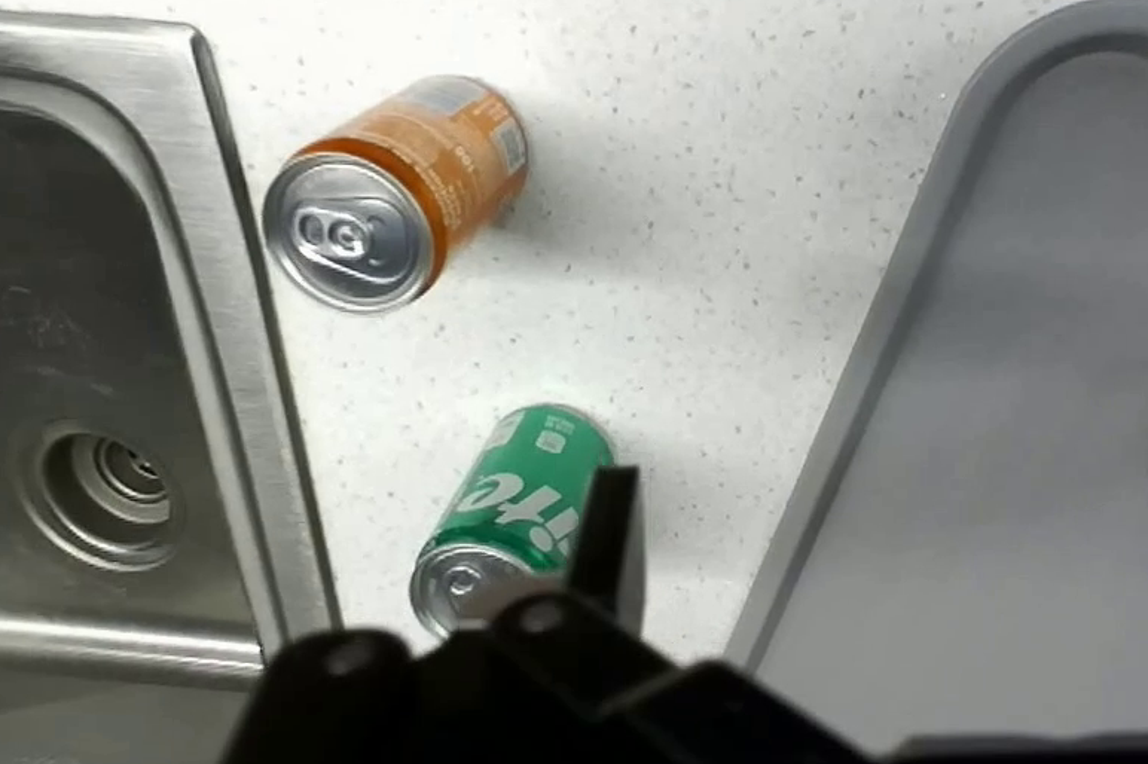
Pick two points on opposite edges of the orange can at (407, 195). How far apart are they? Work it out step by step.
Physical size ≈ 5.0 cm
Opposite edges: (339, 128), (459, 247)
Size in pixels = sqrt((459 - 339)^2 + (247 - 128)^2) = 169 px
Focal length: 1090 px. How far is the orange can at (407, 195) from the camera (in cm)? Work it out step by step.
Depth = focal length * physical size / size in pixels = 1090 * 5.0 / 169 = 32.2 cm
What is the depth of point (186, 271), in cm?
46.6
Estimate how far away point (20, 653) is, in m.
0.739
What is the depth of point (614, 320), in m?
0.453
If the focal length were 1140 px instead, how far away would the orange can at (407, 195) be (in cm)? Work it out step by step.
Depth = focal length * physical size / size in pixels = 1140 * 5.0 / 169 = 33.7 cm
